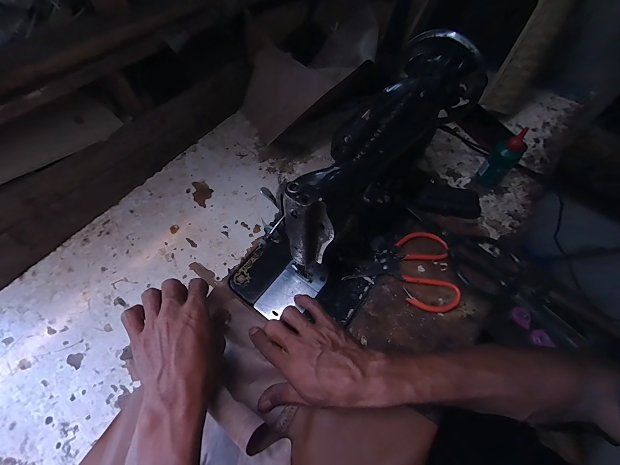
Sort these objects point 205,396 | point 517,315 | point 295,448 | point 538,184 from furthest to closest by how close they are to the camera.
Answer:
point 517,315 > point 538,184 > point 295,448 > point 205,396

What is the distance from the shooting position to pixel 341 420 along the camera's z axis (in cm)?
34.0

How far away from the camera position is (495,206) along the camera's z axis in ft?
1.61

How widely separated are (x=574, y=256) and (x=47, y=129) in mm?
1432

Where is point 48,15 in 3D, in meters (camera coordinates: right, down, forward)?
(-0.421, -0.350, 0.466)

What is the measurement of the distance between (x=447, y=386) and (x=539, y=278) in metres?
0.83

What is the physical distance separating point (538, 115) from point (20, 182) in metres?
0.97

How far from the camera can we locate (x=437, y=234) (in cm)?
45.8

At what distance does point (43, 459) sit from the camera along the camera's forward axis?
0.32 m

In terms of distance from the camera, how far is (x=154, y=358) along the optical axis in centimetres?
28.7

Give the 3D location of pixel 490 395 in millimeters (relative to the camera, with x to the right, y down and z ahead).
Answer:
(183, 166, 295)

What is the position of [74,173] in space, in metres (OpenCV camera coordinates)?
(-0.435, -0.109, 0.535)

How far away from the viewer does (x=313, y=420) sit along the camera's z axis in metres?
0.34

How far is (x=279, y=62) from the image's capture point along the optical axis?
1.717 ft

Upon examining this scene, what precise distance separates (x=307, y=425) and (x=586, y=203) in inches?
40.42

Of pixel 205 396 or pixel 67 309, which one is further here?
pixel 67 309

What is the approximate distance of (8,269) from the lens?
542 mm

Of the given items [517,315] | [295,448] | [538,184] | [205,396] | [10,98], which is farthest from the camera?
[517,315]

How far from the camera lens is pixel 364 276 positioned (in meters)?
0.43

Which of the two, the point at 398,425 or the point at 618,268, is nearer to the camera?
the point at 398,425

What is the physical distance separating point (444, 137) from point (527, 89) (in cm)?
19.3

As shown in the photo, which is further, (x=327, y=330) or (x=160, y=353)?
(x=327, y=330)
